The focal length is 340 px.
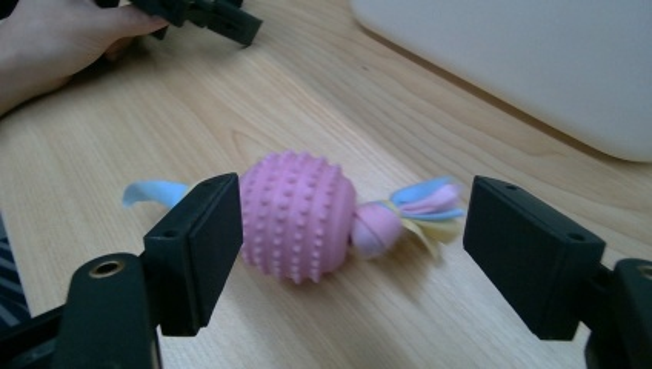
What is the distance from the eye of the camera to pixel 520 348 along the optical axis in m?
0.14

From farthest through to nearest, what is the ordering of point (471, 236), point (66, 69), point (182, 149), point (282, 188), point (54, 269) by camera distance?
point (66, 69) > point (182, 149) > point (54, 269) > point (282, 188) > point (471, 236)

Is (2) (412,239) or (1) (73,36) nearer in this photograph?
(2) (412,239)

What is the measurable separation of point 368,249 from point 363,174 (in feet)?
0.21

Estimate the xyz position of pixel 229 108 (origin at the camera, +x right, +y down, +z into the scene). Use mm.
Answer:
(-68, -54, 238)

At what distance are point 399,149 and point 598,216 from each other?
4.19 inches

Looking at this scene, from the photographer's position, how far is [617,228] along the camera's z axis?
0.16m

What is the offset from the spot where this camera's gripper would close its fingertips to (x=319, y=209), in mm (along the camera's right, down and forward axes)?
(-11, 3, 19)

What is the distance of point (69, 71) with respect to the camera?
0.815ft

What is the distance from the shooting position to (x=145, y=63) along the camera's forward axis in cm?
28.1

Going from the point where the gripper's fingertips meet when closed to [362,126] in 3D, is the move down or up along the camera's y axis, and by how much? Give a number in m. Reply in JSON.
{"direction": "up", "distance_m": 0.044}

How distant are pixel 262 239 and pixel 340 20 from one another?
23.0cm

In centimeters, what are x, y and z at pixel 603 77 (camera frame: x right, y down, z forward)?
(13.0, -5.0, 15.5)

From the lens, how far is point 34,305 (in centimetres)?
16.7

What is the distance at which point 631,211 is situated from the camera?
16.7 cm

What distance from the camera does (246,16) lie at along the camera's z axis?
10.13 inches

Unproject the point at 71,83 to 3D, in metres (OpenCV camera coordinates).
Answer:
(-0.210, -0.083, 0.274)

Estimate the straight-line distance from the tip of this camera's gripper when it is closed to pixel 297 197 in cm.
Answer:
2.8

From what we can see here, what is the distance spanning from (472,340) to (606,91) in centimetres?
13.2

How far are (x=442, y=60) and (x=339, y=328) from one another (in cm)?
18.3

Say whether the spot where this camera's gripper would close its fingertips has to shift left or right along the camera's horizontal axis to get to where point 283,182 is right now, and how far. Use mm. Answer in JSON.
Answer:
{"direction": "left", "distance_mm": 26}

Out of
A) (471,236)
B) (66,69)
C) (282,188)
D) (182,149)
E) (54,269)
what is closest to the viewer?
(471,236)

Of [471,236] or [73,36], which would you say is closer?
[471,236]

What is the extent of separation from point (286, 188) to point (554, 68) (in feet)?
0.49

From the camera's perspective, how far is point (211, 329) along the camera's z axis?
15.3 cm

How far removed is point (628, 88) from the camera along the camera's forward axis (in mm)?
150

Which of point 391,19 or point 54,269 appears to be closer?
point 54,269
